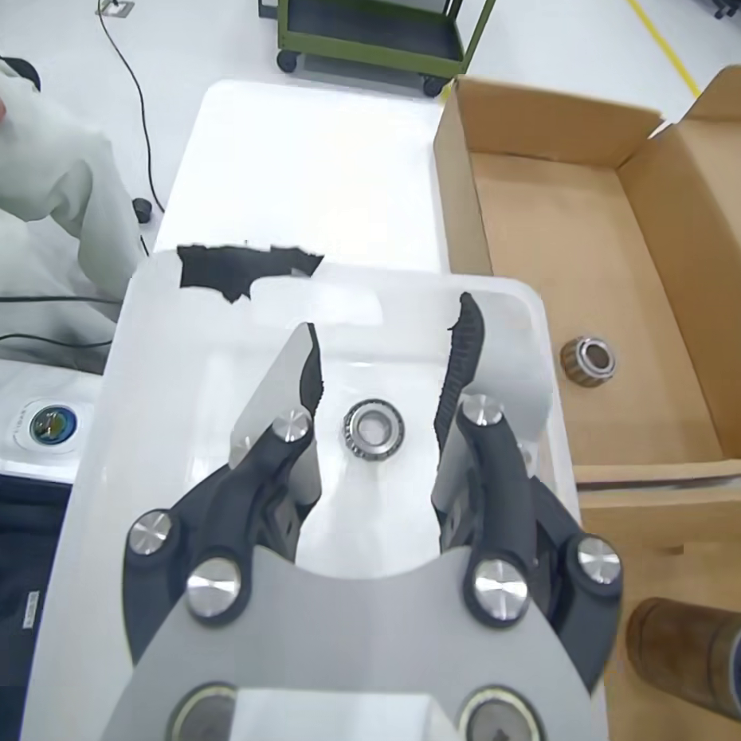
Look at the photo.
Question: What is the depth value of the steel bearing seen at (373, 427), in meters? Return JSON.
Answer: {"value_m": 0.239}

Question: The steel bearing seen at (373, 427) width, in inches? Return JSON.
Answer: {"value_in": 1.5}

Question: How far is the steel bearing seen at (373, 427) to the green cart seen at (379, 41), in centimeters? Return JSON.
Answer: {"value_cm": 138.9}

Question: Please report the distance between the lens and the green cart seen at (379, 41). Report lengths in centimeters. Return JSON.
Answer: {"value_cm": 121.7}

